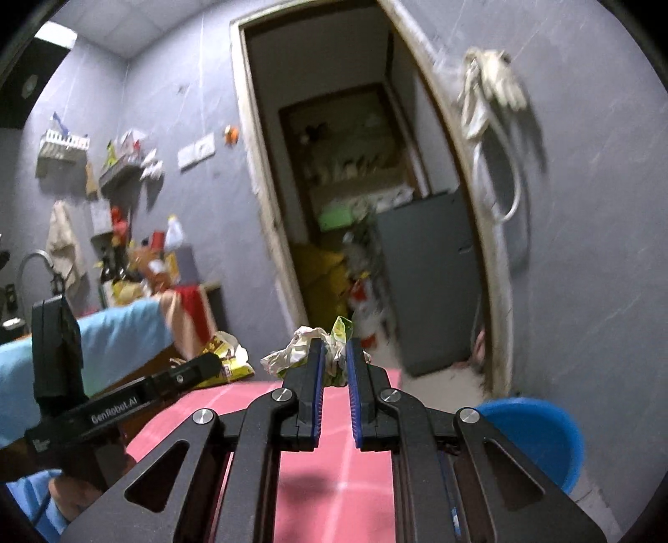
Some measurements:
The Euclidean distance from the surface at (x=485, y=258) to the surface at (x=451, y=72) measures 0.647m.
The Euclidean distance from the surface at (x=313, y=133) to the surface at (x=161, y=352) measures 2.060m.
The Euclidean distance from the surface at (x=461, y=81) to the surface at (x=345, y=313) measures 1.543m.
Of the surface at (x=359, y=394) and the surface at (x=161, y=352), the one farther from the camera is the surface at (x=161, y=352).
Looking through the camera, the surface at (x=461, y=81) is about 0.532m away.
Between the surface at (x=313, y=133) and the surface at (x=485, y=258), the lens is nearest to the surface at (x=485, y=258).
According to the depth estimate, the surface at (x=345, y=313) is 1.786m from the camera.
